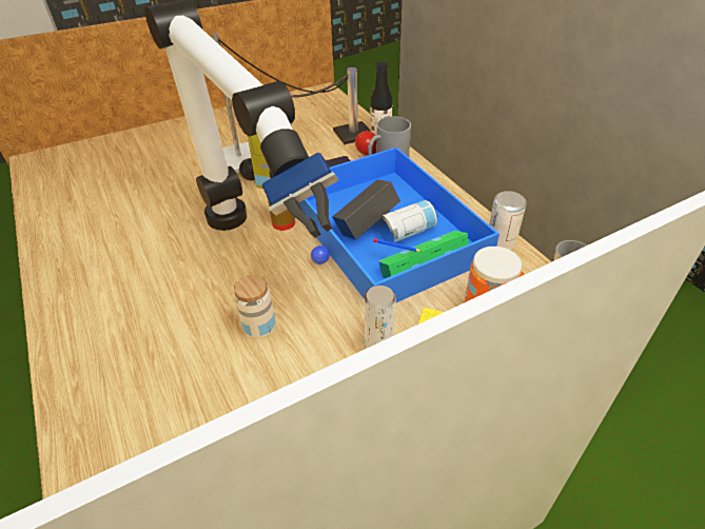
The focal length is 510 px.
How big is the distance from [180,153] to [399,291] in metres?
0.81

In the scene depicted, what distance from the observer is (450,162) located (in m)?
1.81

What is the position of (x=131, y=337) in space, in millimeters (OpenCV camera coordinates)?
(-409, 135, 964)

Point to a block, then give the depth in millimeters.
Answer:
(366,209), 1111 millimeters

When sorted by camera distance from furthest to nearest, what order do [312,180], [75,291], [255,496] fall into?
[75,291] → [312,180] → [255,496]

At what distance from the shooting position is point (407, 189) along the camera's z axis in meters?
1.29

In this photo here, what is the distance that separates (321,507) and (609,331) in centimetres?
50.9

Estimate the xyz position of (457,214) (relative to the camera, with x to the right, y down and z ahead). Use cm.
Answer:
(24.0, -11.4, 114.4)

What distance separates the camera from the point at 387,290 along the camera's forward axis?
0.85m

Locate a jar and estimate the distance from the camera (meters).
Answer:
[254,306], 0.889 meters

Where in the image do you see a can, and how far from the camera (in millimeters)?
(507,217), 1040 millimeters

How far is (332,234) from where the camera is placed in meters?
1.05

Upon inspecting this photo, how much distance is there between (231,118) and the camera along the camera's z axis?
1.32 meters

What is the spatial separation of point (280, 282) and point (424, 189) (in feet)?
1.42

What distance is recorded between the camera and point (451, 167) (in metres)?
1.81

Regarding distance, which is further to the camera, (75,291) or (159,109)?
(159,109)

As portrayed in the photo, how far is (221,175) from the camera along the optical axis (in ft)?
3.65

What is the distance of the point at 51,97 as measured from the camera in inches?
55.14

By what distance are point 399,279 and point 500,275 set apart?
0.647 feet
